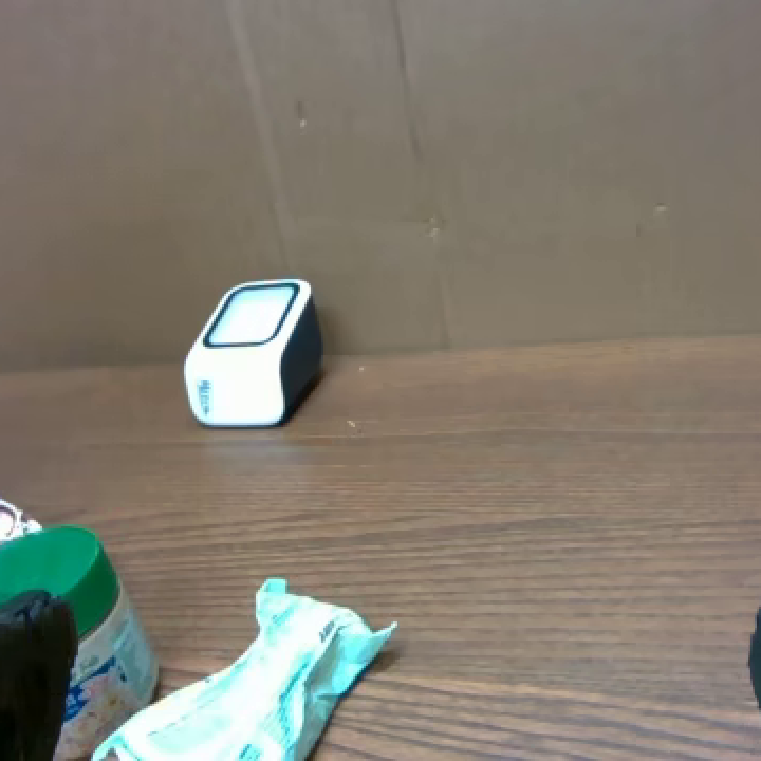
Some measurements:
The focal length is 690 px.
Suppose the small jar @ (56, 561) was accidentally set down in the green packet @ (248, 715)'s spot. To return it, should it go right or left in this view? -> left
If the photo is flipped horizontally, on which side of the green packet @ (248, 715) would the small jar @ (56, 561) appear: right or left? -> right
